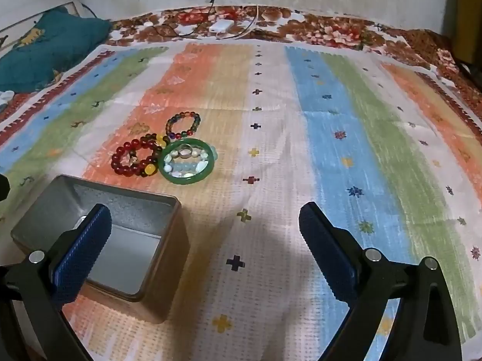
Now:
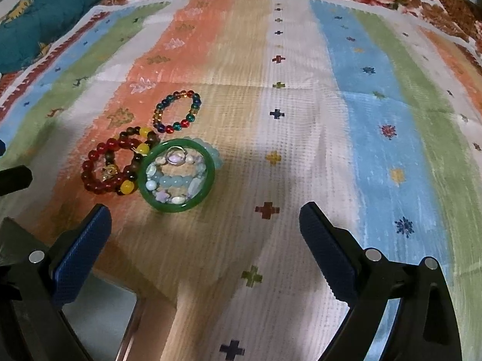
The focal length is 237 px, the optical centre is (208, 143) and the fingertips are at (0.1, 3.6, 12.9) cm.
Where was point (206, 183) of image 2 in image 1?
[208, 165]
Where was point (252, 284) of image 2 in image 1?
[244, 221]
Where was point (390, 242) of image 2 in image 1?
[344, 201]
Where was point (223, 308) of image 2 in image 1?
[225, 238]
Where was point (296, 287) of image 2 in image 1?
[275, 223]
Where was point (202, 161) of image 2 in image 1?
[205, 152]
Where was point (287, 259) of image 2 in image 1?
[267, 205]
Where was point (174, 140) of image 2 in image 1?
[184, 141]
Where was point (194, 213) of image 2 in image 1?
[200, 184]
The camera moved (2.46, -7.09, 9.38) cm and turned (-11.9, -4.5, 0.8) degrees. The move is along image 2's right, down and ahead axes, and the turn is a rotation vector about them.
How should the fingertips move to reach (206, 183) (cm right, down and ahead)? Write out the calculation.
In image 1: (208, 165)
Lens distortion: small
With the camera's turn undone = (208, 165) rotated by (11.9, 4.5, -0.8) degrees = (227, 115)
Shift in y = 115 - 183 = -68 px
Pixels from centre = 115 - 143 = -28 px
Depth = (focal length * move down - pixels from centre * move ahead) / shift = (237 * (-7.09) - (-28) * 9.38) / (-68) = (-1680.33 - (-262.64)) / (-68) = -1417.69 / (-68) = 20.8 cm
Right of the camera = (x - centre x) * depth / focal length = (206 - 208) * 20.8 / 237 = -0.2 cm
Down from the camera = (y - centre y) * depth / focal length = (183 - 143) * 20.8 / 237 = 3.5 cm
Offset = (right, down, depth) - fingertips = (-0.2, 3.5, 20.8) - (0.1, 3.6, 12.9) = (-0.3, -0.1, 7.9) cm
Between the fingers? no
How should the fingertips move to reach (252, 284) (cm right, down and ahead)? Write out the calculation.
In image 1: (244, 221)
Lens distortion: too large to triangulate
Depth by eye: about 14.8 cm
Right of the camera: about 3.1 cm
Down from the camera: about 10.3 cm
Offset = (right, down, depth) - fingertips = (3.1, 10.3, 14.8) - (0.1, 3.6, 12.9) = (3.0, 6.7, 1.9) cm
Between the fingers? no
